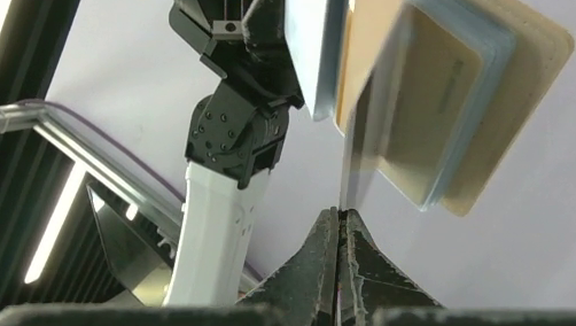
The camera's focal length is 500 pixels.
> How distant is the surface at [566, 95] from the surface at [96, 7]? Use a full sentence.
Measured point to point, the surface at [96, 7] and the surface at [566, 95] are 29 inches apart.
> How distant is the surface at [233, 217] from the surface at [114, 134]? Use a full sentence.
Measured point to point, the surface at [114, 134] and the surface at [233, 217] are 21 inches apart.
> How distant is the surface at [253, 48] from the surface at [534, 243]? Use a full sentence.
Measured point to point, the surface at [534, 243] and the surface at [253, 48] are 21 inches apart.
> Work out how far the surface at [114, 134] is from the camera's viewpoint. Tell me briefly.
The depth of the surface at [114, 134] is 35 inches.
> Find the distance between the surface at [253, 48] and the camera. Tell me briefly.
The surface at [253, 48] sits 11 inches from the camera.
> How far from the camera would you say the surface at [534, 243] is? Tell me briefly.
The surface at [534, 243] sits 26 inches from the camera.
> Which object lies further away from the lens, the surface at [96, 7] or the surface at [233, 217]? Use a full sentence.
Between the surface at [96, 7] and the surface at [233, 217], the greater distance from the camera belongs to the surface at [96, 7].
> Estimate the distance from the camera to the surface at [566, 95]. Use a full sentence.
From the lens, the surface at [566, 95] is about 23 inches away.
